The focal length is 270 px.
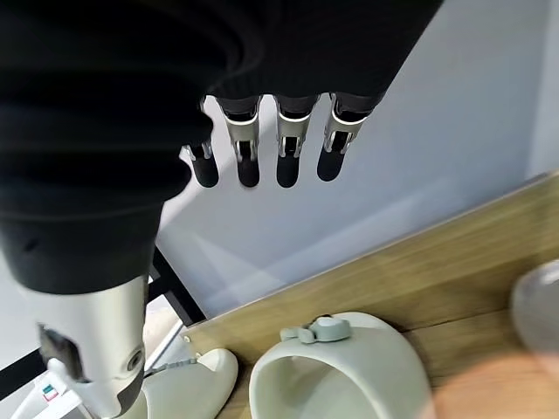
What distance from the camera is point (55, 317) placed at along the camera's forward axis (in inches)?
2.66

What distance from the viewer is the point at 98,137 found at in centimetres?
4.8

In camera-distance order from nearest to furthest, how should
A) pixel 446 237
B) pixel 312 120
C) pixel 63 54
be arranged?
pixel 63 54, pixel 446 237, pixel 312 120

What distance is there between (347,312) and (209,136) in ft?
1.07

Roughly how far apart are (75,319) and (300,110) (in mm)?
112

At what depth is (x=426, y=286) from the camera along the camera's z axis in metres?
0.28

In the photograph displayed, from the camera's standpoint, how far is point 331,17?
54mm

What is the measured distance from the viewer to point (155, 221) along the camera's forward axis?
2.66 inches

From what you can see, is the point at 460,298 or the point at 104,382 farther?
the point at 460,298

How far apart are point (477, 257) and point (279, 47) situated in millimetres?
277

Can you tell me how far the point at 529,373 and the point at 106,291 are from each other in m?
0.29

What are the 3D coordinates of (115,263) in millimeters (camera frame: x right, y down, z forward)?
(-35, 9, 64)

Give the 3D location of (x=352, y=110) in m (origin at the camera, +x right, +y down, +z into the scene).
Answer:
(0.035, -0.045, 0.111)

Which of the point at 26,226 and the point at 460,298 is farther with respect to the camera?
the point at 460,298

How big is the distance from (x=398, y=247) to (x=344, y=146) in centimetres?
17.7

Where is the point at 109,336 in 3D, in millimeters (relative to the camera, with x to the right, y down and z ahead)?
(-42, 30, 75)

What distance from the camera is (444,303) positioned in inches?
11.11

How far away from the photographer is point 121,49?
4.3cm

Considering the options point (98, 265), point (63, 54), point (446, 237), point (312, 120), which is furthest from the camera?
point (312, 120)

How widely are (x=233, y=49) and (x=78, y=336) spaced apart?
7.7 centimetres

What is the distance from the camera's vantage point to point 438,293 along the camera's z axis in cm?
28.2

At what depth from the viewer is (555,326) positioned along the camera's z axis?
0.676 ft

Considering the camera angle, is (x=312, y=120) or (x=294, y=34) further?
(x=312, y=120)
